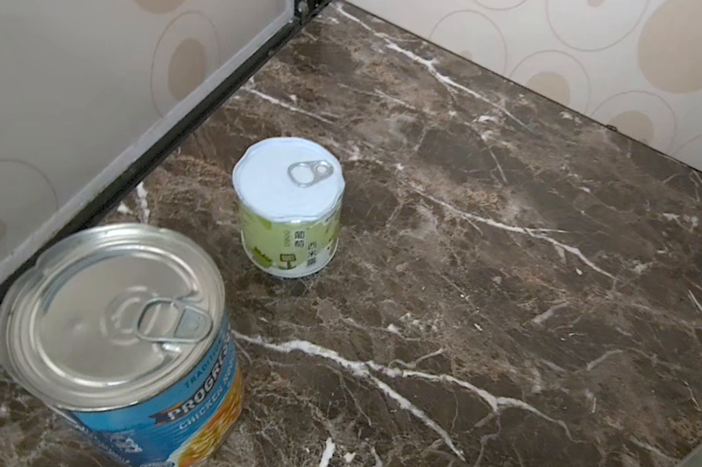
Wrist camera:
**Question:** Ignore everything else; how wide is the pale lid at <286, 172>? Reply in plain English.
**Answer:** Just about 74 millimeters.

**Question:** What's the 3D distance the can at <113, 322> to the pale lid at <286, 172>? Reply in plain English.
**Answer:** Roughly 159 millimeters in a straight line.

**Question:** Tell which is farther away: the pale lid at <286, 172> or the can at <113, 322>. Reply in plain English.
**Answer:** The pale lid is the more distant one.

